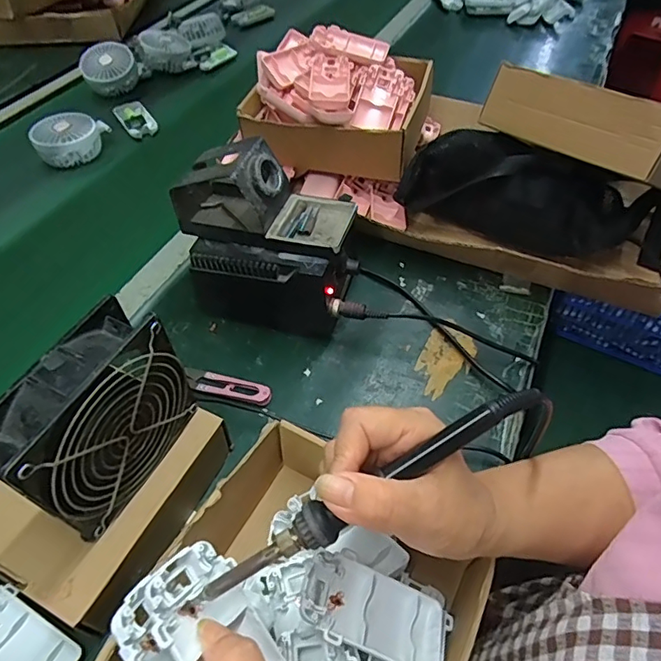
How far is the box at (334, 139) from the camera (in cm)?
65.0
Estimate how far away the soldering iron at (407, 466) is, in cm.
25.7
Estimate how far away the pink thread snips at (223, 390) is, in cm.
47.8
